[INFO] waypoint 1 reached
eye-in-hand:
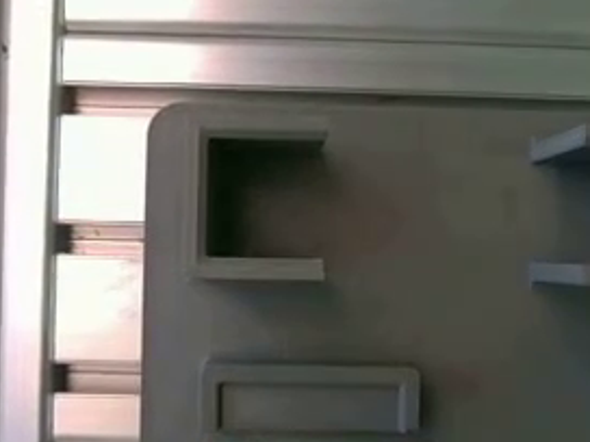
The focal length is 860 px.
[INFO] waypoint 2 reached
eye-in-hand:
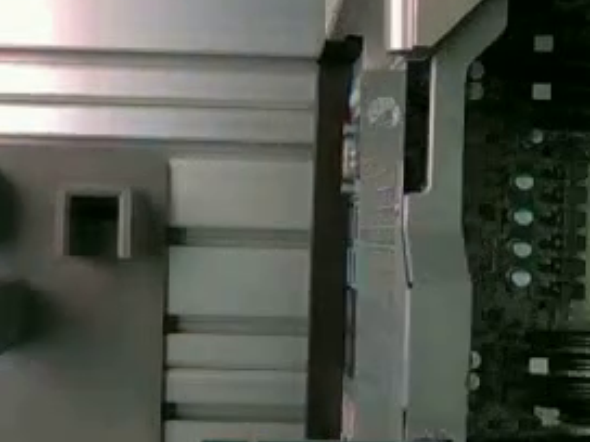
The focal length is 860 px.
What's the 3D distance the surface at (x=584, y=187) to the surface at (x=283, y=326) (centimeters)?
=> 15 cm.
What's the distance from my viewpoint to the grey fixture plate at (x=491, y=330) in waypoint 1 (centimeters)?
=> 24 cm.
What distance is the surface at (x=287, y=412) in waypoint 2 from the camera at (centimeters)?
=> 39 cm.
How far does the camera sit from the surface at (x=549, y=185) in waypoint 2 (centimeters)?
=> 38 cm.
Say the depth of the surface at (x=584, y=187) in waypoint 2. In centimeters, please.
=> 38 cm.
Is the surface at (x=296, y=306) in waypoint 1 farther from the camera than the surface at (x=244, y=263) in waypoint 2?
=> No.
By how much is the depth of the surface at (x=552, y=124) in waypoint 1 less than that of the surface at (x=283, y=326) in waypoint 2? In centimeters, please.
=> 15 cm.
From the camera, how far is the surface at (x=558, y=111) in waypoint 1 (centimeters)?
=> 25 cm.
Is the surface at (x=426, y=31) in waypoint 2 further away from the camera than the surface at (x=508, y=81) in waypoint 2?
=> No.
